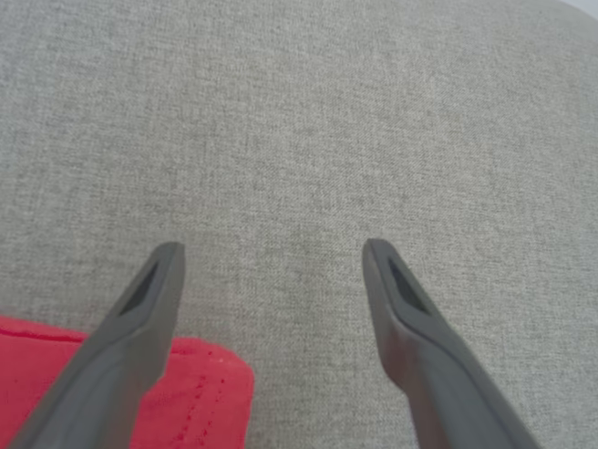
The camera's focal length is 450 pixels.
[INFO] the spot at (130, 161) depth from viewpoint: 5.5 in.
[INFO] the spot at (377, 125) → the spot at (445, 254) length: 2.3 in.
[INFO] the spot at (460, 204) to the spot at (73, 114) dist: 5.7 in.
